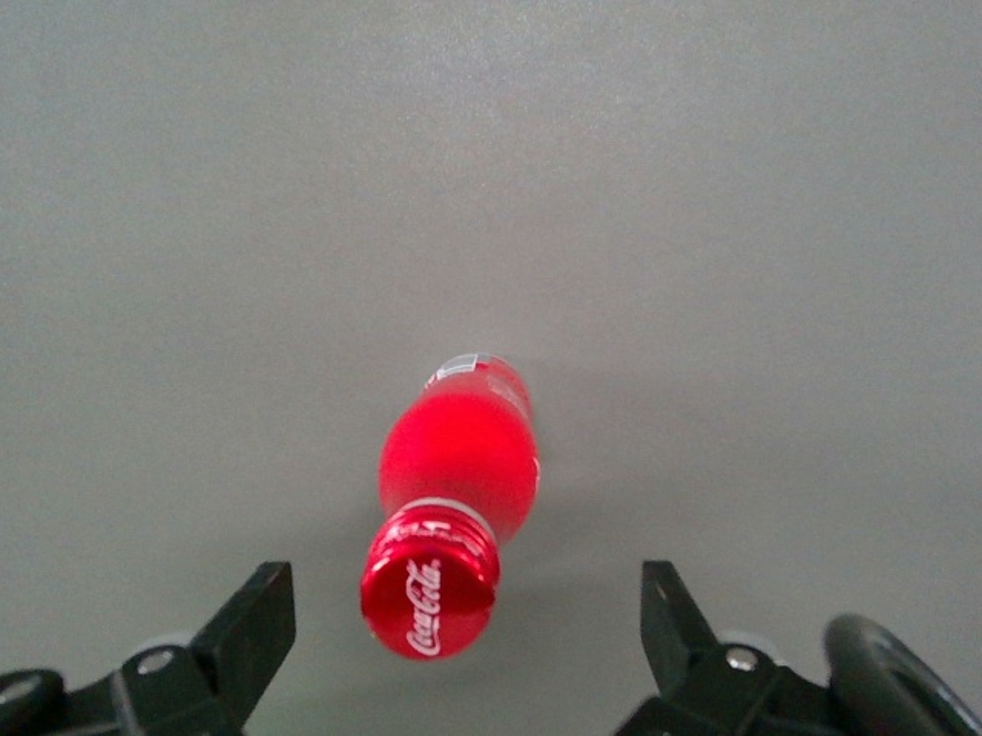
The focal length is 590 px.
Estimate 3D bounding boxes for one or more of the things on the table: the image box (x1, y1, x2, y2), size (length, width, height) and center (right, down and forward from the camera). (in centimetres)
1. red coca-cola bottle: [361, 354, 539, 659], [4.4, 4.1, 18.4], [-0.8, 2.3, 20.4] cm

